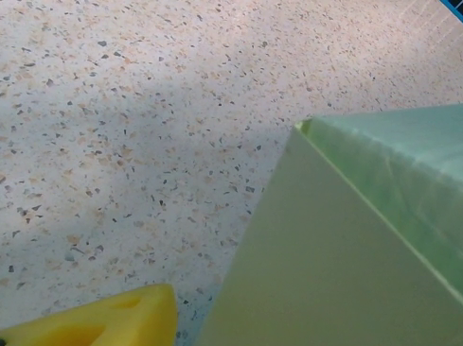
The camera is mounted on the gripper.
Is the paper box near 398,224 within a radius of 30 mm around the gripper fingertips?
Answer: No
